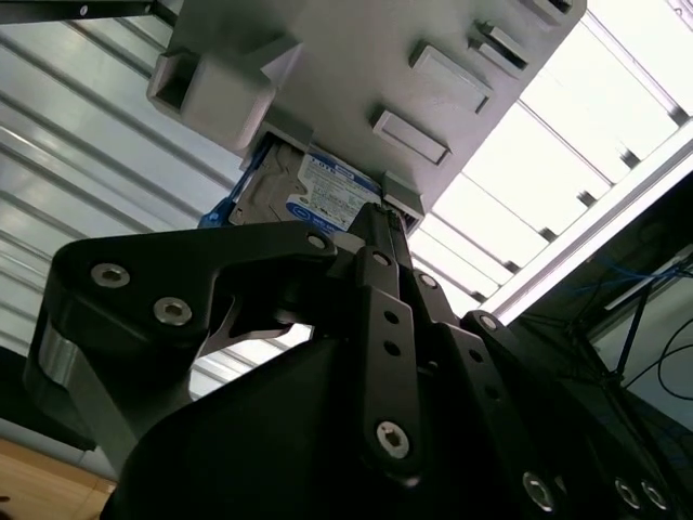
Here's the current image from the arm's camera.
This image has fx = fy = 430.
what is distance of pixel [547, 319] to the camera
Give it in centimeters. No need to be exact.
136
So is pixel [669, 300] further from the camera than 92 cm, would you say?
yes
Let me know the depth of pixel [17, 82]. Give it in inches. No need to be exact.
12
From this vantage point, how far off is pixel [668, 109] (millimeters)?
298
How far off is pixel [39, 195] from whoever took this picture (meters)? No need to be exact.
0.35
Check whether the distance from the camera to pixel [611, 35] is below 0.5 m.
yes
